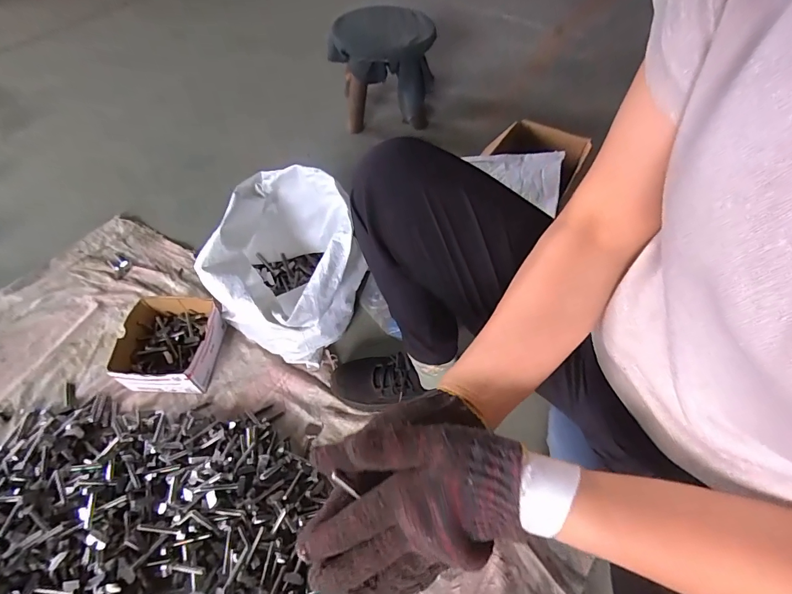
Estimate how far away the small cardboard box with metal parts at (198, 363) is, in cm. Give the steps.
Edge pixels: (115, 345), (221, 345)
Actual size ≈ 18.5 cm
Size in pixels = 221 - 115 = 106 px
Focal length ≈ 400 px
Distance = focal length · actual size / size in pixels = 400 · 18.5 / 106 = 69.8 cm
